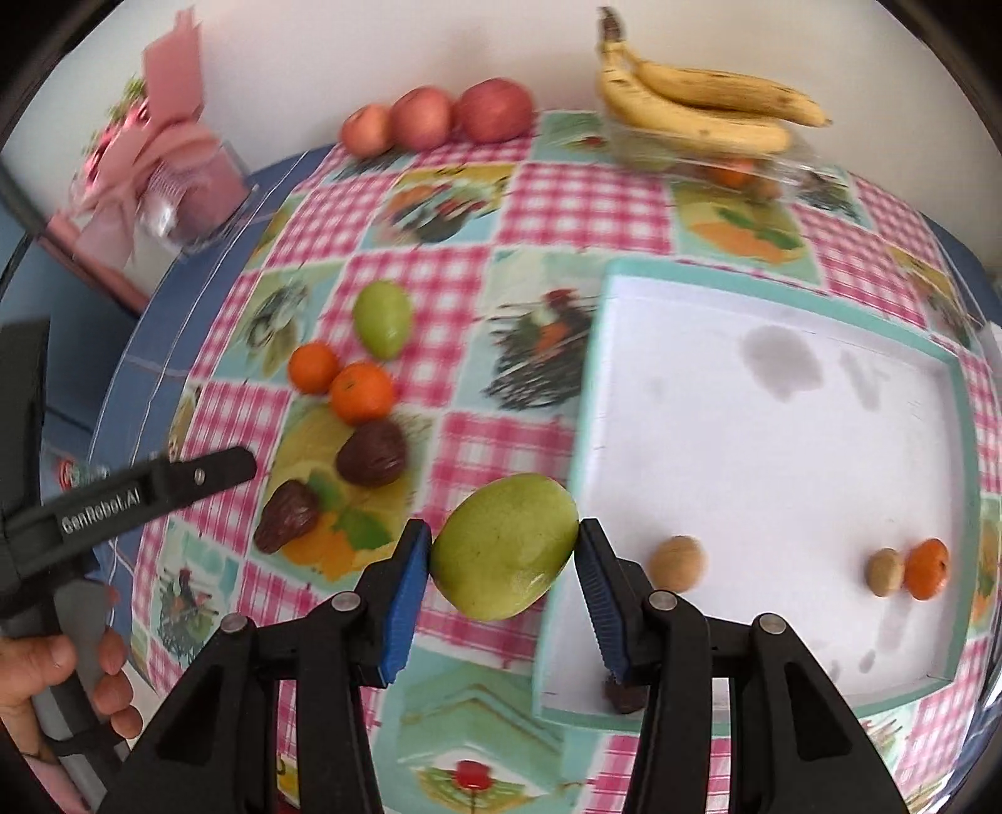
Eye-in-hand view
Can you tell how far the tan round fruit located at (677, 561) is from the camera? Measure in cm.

14.3 centimetres

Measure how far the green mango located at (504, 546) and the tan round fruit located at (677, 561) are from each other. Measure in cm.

8.6 centimetres

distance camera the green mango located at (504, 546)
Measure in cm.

10.4 centimetres

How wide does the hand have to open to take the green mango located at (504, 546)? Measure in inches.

2.0 inches

